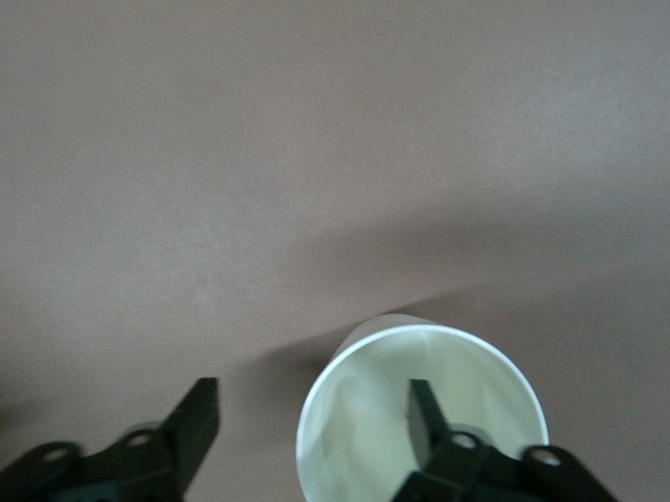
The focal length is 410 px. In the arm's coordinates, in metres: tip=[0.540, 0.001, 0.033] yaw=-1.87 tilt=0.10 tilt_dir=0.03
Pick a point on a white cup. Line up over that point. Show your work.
White cup: pixel (354, 455)
Spot straight below the gripper: (312, 408)
Error right in the image ≈ 0.016 m
Error up in the image ≈ -0.026 m
Image right, in the arm's axes = (cos(yaw), sin(yaw)) = (cos(-1.87), sin(-1.87)) = (-0.295, -0.956)
Image up, in the arm's axes = (-sin(yaw), cos(yaw)) = (0.956, -0.295)
Move = error right × image right + error up × image up = 0.016 × (-0.295, -0.956) + (-0.026) × (0.956, -0.295) = (-0.030, -0.008) m
Goal = tip + move = (0.540, 0.001) + (-0.030, -0.008) = (0.510, -0.007) m
Distance to move = √((-0.030)² + (-0.008)²) = 0.031 m
Lined up before the move (within 0.02 m)? 0.031 ≥ 0.02, so no
